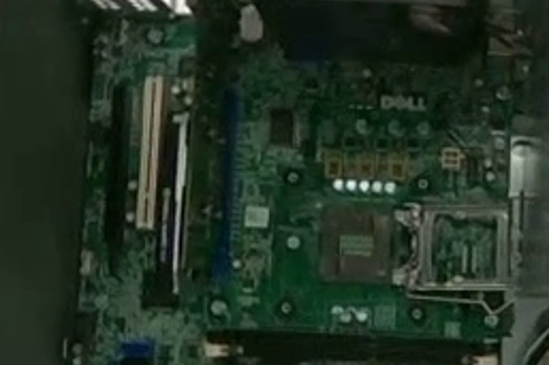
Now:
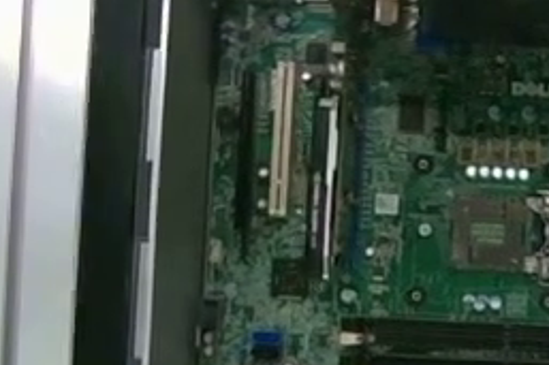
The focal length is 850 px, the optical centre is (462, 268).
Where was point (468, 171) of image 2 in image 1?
[336, 185]
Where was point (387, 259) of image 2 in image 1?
[257, 271]
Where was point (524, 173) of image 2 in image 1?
[391, 187]
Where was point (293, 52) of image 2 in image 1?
[166, 66]
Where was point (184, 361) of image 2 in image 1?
out of view
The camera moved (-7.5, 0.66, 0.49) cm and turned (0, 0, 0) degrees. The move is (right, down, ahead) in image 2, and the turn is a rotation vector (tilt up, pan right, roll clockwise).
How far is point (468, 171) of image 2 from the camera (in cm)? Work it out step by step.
Same point in image 1: (336, 185)
Lens distortion: small
With the camera's turn undone = (336, 185) rotated by (0, 0, 0) degrees = (336, 185)
Disparity in x = 336 - 468 = -132 px
Pixels from centre = 336 - 462 = -126 px
Depth = (focal length * move right - pixels from centre * move ahead) / disparity = (850 * (-7.5) - (-126) * 0.49) / (-132) = (-6375 - (-61.74)) / (-132) = -6313.26 / (-132) = 47.8 cm
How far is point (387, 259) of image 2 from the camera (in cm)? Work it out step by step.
Same point in image 1: (257, 271)
Lens distortion: small
With the camera's turn undone = (257, 271) rotated by (0, 0, 0) degrees = (257, 271)
Disparity in x = 257 - 387 = -130 px
Pixels from centre = 257 - 462 = -205 px
Depth = (focal length * move right - pixels from centre * move ahead) / disparity = (850 * (-7.5) - (-205) * 0.49) / (-130) = (-6375 - (-100.45)) / (-130) = -6274.55 / (-130) = 48.3 cm
